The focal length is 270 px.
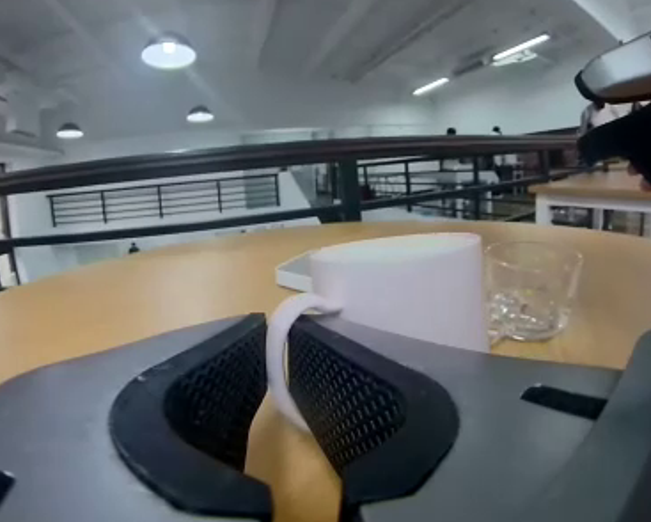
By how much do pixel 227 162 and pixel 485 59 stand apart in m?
6.003

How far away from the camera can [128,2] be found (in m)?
1.679

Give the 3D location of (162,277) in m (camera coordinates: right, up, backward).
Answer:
(-0.236, -0.036, -0.358)

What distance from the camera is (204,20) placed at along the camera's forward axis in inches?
99.48

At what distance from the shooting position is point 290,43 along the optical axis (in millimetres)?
3696

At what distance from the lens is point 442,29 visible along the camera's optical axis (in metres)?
3.521

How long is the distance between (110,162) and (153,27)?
3.773 metres

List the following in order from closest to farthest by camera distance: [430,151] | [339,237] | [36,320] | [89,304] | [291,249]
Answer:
[36,320], [89,304], [291,249], [339,237], [430,151]

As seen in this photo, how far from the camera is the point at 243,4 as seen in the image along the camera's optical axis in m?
2.407

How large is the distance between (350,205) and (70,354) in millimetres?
836

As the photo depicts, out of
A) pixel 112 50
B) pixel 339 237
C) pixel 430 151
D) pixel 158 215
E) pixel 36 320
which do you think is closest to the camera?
pixel 36 320

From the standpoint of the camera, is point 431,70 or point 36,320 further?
point 431,70

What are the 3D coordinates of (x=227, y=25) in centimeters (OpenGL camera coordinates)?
(-133.9, 342.2, -277.0)

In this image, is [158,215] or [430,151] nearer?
[430,151]

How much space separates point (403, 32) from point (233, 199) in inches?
194.68

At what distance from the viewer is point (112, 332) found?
0.696 feet

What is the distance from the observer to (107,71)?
2.952m

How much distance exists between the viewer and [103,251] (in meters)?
5.321

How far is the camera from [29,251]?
12.567 feet

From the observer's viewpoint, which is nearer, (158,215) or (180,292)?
(180,292)

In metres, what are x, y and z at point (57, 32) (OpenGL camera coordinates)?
(-3.564, 2.861, -1.592)

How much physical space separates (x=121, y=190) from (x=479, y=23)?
7969mm

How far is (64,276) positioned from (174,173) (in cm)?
44.3
